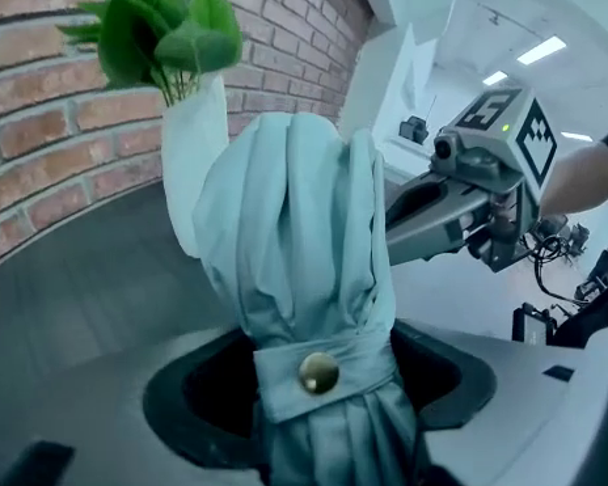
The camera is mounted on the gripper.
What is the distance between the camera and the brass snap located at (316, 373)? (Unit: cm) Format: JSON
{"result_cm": 7}
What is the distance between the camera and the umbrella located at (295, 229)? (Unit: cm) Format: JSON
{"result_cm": 7}
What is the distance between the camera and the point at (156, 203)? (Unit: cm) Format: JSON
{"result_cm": 29}
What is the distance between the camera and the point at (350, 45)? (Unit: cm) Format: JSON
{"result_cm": 60}
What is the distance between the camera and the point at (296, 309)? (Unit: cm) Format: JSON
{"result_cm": 7}
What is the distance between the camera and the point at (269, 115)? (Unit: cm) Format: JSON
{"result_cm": 8}
